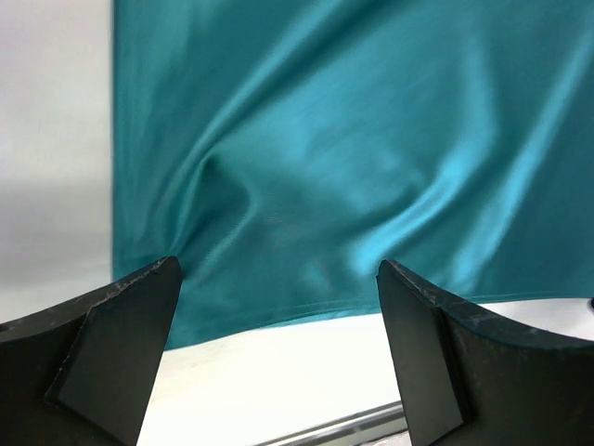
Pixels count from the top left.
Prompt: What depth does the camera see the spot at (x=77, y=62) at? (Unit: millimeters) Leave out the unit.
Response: 127

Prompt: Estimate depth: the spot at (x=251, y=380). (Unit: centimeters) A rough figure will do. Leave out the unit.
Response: 23

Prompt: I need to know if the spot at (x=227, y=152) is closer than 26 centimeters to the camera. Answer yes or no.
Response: yes

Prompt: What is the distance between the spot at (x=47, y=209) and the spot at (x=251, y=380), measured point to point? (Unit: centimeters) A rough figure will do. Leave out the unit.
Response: 15

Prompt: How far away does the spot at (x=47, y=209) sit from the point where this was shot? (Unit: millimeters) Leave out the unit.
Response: 144

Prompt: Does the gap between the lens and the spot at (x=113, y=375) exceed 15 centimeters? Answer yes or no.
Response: no

